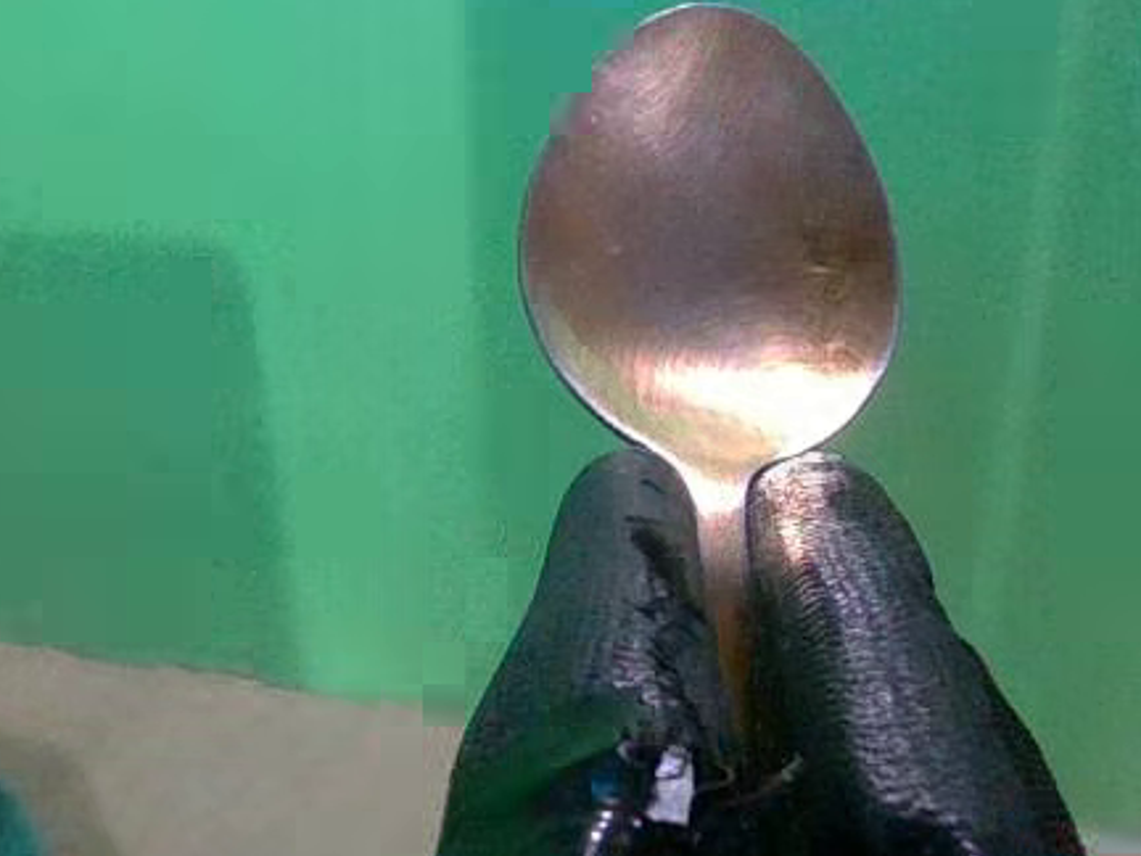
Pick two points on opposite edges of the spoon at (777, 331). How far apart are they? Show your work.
Real span ~ 3.5 cm
Edge pixels: (606, 421), (896, 270)
Span in pixels = sqrt((896 - 606)**2 + (421 - 270)**2) = 327 px
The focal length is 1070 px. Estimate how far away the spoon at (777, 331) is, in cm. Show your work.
Depth = focal length * real span / span in pixels = 1070 * 3.5 / 327 = 11.5 cm
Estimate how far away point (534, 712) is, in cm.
6.3
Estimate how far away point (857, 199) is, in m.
0.114
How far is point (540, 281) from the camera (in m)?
0.113
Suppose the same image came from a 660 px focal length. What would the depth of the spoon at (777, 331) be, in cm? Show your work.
Depth = focal length * real span / span in pixels = 660 * 3.5 / 327 = 7.1 cm
